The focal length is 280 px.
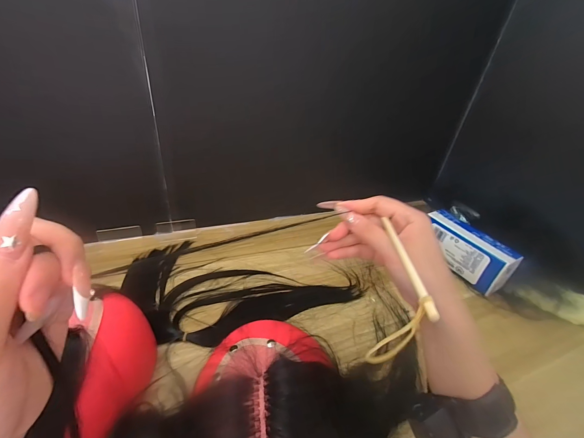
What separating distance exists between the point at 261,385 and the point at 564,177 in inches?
22.17

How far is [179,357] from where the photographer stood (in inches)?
15.29

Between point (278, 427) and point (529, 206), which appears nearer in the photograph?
point (278, 427)

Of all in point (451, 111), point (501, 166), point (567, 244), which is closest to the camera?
point (567, 244)

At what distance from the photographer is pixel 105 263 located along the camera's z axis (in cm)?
51.0

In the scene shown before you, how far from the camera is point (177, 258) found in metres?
0.54

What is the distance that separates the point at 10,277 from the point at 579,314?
78.2cm

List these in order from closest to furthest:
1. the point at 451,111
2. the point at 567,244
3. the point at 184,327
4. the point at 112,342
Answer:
the point at 112,342, the point at 184,327, the point at 567,244, the point at 451,111

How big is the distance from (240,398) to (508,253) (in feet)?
1.80

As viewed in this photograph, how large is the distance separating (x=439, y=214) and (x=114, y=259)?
69.1 cm

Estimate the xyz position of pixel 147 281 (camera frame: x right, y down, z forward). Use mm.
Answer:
(-266, 115, 493)

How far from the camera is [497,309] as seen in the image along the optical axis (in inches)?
21.10

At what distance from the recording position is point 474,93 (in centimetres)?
73.6

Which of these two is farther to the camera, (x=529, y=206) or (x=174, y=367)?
(x=529, y=206)

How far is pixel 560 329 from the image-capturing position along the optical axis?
0.54m

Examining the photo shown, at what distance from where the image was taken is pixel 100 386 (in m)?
0.26

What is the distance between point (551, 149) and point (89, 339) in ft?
2.44

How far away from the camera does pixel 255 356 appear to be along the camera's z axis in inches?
10.83

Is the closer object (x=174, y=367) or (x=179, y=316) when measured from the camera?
(x=174, y=367)

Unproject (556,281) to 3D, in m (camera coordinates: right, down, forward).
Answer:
(0.559, 0.133, 0.615)

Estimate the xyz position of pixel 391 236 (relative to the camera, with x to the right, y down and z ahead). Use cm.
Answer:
(8.8, 1.6, 25.2)

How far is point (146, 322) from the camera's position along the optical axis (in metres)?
0.38

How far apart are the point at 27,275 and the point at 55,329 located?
0.206ft
